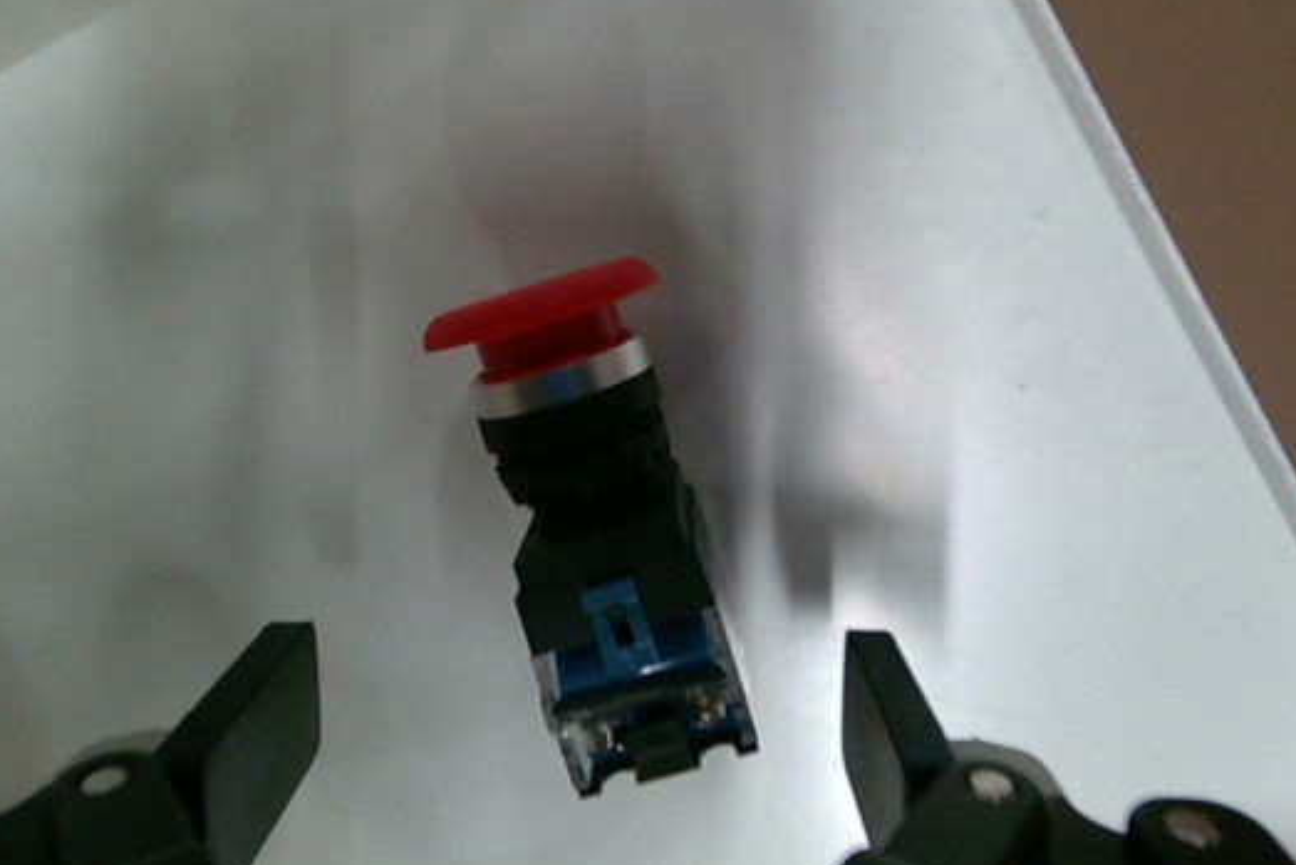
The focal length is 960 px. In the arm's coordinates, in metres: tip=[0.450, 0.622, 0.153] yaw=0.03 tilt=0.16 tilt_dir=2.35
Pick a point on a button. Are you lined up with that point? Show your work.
Button: pixel (588, 516)
Going straight down, the gripper lands at: (589, 657)
Gap right in the picture ≈ 0.003 m
Gap up in the picture ≈ 0.028 m
Picture right, in the arm's axes = (cos(yaw), sin(yaw)) = (cos(0.03), sin(0.03)) = (1.000, 0.030)
Picture up, in the arm's axes = (-sin(yaw), cos(yaw)) = (-0.030, 1.000)
Move = gap right × picture right + gap up × picture up = 0.003 × (1.000, 0.030) + 0.028 × (-0.030, 1.000) = (0.002, 0.028) m
Target = tip + move = (0.450, 0.622) + (0.002, 0.028) = (0.452, 0.650) m
Distance to move = √(0.002² + 0.028²) = 0.028 m
Lined up (within 0.02 m)? 0.028 ≥ 0.02, so no
